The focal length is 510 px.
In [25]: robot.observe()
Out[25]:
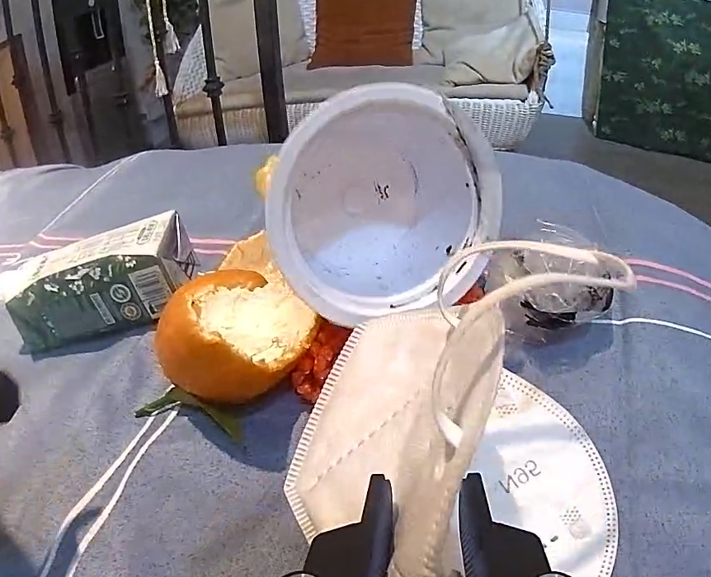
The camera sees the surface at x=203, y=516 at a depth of 17 cm.
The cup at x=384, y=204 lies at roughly 18 cm from the camera.
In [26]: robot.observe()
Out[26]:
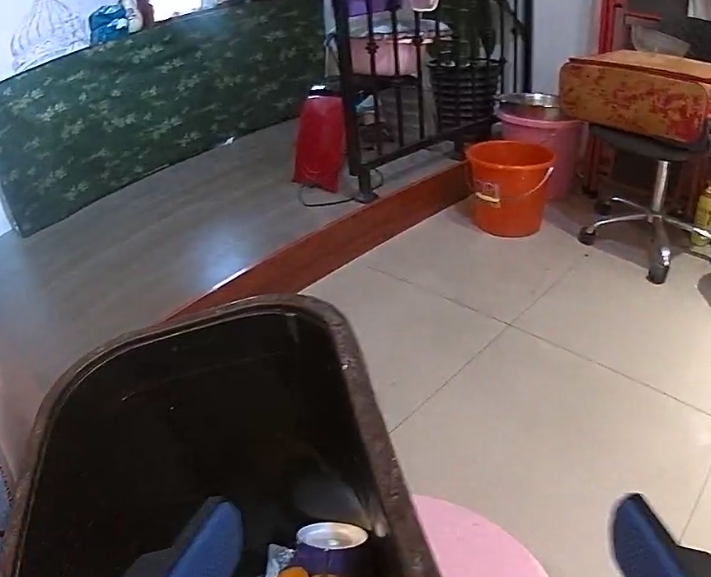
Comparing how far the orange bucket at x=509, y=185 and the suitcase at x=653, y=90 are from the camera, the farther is the orange bucket.
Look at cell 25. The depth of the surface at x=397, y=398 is 15 cm.
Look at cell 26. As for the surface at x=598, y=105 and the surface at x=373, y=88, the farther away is the surface at x=373, y=88.
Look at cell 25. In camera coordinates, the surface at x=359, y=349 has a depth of 17 cm.
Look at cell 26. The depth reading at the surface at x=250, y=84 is 249 cm.
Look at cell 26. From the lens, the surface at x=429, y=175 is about 170 cm away.
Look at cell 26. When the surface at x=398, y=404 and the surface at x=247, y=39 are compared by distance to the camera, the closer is the surface at x=398, y=404.
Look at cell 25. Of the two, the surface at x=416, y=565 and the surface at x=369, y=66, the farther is the surface at x=369, y=66.
